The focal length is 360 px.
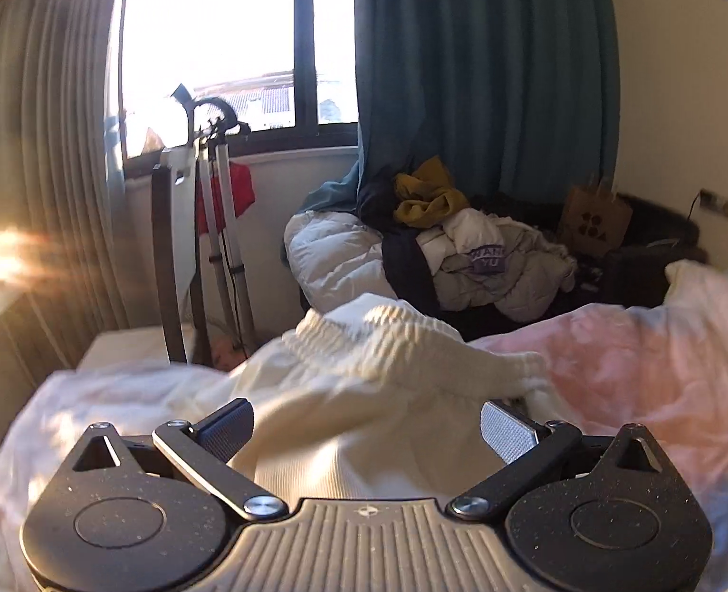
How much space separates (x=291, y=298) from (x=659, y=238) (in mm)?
1618

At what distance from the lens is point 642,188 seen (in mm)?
1326

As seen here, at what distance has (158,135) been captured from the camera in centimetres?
126.4

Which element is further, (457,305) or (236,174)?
(236,174)

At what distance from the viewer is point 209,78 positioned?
1246 millimetres

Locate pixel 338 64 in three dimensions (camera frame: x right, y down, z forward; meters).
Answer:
(-0.113, -1.012, 1.305)

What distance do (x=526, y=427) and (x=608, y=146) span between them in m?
2.004

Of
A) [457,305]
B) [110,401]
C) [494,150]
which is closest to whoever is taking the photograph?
[110,401]

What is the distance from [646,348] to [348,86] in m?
1.454

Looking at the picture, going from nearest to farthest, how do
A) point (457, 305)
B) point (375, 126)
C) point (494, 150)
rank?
1. point (457, 305)
2. point (375, 126)
3. point (494, 150)

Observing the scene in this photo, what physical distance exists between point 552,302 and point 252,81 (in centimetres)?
148.8

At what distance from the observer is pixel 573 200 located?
131.1 cm

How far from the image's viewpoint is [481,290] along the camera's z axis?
0.964 meters

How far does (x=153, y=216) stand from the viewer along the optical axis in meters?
0.612

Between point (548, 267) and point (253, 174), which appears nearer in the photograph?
point (548, 267)

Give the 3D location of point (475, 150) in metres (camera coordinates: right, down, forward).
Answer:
(0.467, -0.620, 1.360)

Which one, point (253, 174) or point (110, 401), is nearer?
point (110, 401)

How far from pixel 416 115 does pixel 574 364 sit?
112.8cm

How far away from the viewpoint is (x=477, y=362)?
257 millimetres

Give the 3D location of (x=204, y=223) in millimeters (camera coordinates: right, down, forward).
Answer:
(-562, -263, 1145)

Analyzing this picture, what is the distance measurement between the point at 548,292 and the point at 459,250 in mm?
316

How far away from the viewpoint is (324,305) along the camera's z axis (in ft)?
2.946

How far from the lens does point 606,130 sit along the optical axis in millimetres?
1394
